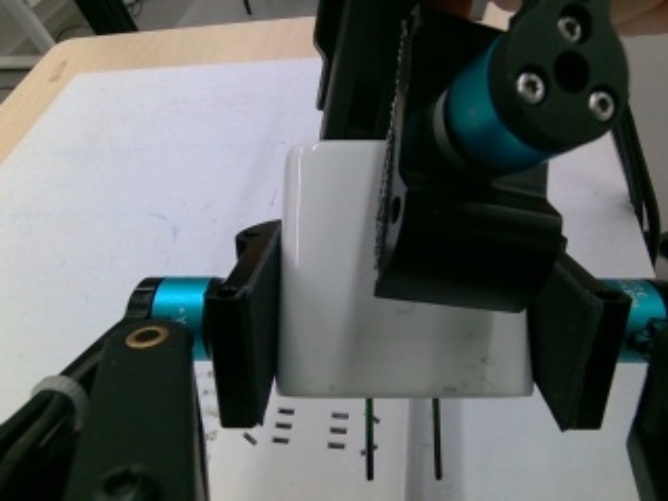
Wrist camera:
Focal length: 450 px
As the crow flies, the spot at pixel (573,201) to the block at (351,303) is 0.253 metres.
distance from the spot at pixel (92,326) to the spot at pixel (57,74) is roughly 0.362 metres
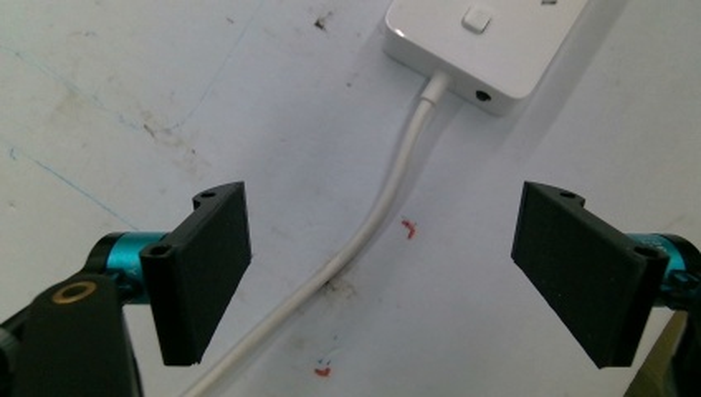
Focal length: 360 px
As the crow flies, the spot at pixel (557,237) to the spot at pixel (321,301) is 0.148 metres.
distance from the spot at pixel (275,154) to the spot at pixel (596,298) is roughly 0.180 metres
